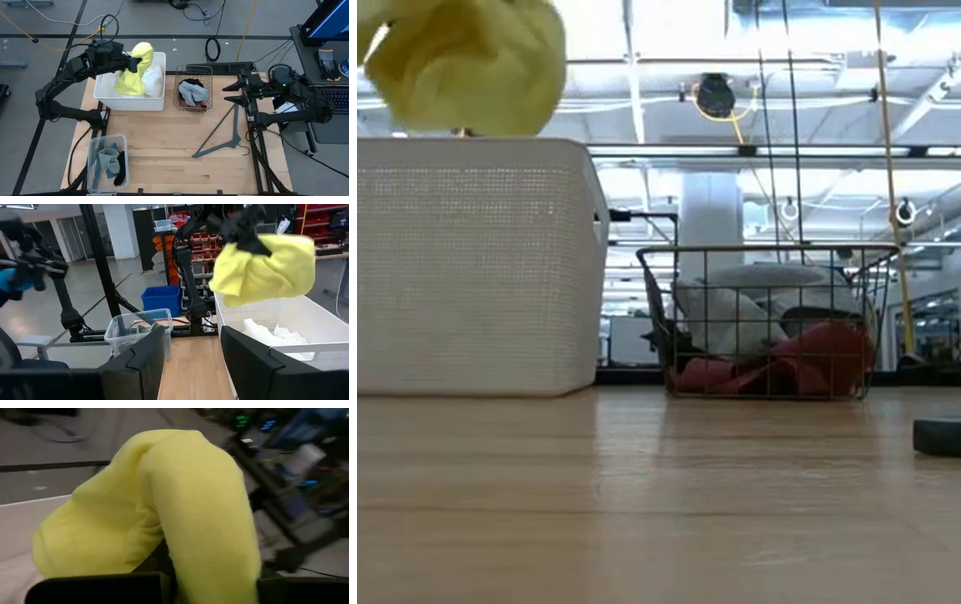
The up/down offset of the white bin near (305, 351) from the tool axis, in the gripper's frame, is 0.187 meters down.
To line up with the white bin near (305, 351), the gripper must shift right.
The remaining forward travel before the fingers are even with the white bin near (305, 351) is 0.238 meters.
